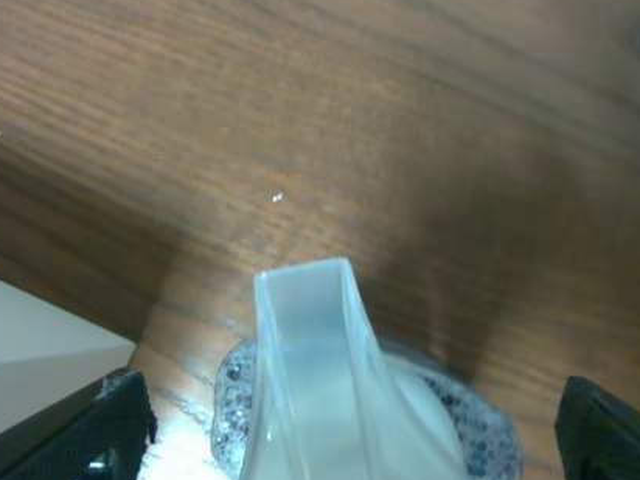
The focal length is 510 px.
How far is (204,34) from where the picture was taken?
0.252 metres

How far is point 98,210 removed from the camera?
0.244m

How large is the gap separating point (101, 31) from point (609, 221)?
26.3cm

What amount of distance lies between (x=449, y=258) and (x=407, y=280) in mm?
21

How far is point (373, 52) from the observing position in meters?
0.243

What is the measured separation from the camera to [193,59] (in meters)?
0.251

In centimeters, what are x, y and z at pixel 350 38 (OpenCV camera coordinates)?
(1.5, -9.9, 24.5)

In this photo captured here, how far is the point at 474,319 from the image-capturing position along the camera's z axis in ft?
0.726

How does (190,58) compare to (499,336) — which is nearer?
(499,336)

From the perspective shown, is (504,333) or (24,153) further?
(24,153)

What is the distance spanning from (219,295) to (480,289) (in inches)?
4.64

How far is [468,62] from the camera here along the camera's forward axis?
238 millimetres

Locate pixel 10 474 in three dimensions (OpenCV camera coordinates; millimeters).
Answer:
(-38, 29, 63)

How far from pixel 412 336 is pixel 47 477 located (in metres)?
0.173

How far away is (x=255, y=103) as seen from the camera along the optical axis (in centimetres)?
24.5

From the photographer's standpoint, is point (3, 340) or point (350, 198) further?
point (350, 198)

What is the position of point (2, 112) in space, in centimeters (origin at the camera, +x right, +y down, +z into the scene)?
(-15.7, -6.3, 25.6)

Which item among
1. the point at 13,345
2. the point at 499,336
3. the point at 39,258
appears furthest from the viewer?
the point at 39,258

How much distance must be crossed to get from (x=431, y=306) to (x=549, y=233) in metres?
0.064

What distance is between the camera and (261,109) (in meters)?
0.244

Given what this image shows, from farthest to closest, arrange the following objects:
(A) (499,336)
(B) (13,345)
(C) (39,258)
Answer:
(C) (39,258)
(A) (499,336)
(B) (13,345)

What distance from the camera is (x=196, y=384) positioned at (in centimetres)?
22.8

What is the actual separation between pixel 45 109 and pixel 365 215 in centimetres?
16.7
